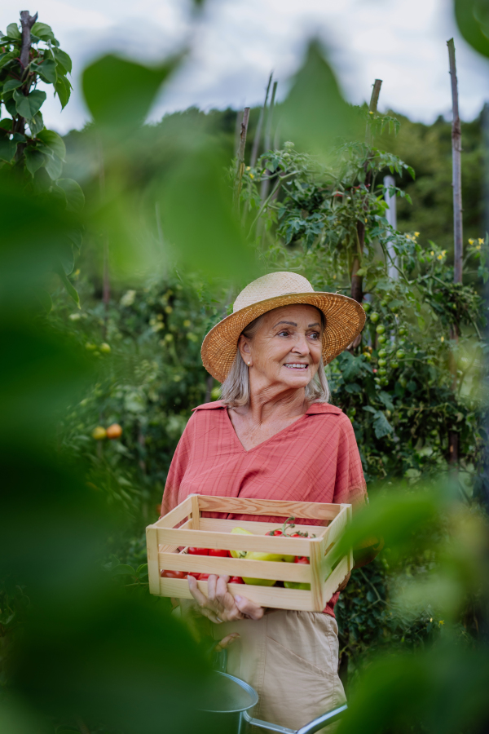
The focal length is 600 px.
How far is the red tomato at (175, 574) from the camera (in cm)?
128.5
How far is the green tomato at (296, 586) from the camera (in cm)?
117.7
